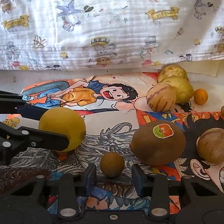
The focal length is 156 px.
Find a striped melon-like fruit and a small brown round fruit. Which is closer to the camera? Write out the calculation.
Striped melon-like fruit: pixel (161, 98), depth ~ 24.0 cm
Small brown round fruit: pixel (112, 164), depth ~ 15.9 cm
Compare the depths: 15.9 < 24.0
Closer to the camera: small brown round fruit
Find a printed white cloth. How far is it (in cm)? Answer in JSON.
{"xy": [91, 24], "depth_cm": 24.4}
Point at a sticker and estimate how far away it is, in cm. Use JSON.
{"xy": [163, 131], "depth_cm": 15.5}
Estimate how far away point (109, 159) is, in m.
0.162
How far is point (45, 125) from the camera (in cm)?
16.4
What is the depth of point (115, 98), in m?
0.305
